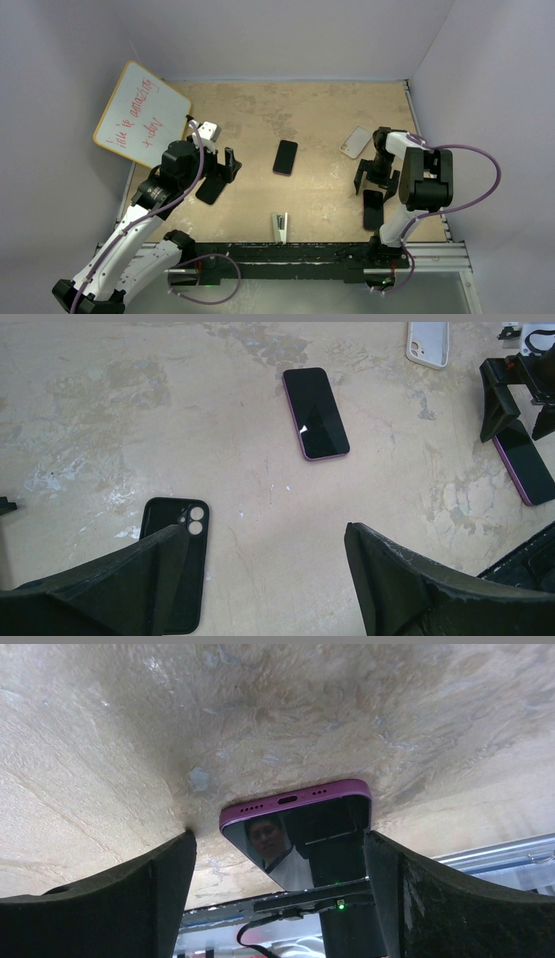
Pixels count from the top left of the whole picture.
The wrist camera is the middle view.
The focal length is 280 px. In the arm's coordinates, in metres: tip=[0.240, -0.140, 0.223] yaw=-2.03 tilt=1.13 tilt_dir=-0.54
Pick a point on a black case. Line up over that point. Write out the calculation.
Black case: at (193, 583)
Going straight down, the gripper lands at: (245, 550)
Offset right in the image ≈ -0.060 m
Offset up in the image ≈ -0.037 m
Image right, in the arm's axes = (cos(yaw), sin(yaw)) = (cos(-2.03), sin(-2.03)) = (-0.443, -0.896)
Image up, in the arm's axes = (-sin(yaw), cos(yaw)) = (0.896, -0.443)
Move = offset right × image right + offset up × image up = -0.060 × (-0.443, -0.896) + (-0.037) × (0.896, -0.443) = (-0.007, 0.070) m
Goal = tip + move = (0.240, -0.140) + (-0.007, 0.070) = (0.233, -0.070) m
Distance to move = √((-0.007)² + 0.070²) = 0.070 m
Already lined up (within 0.02 m)? 0.070 ≥ 0.02, so no
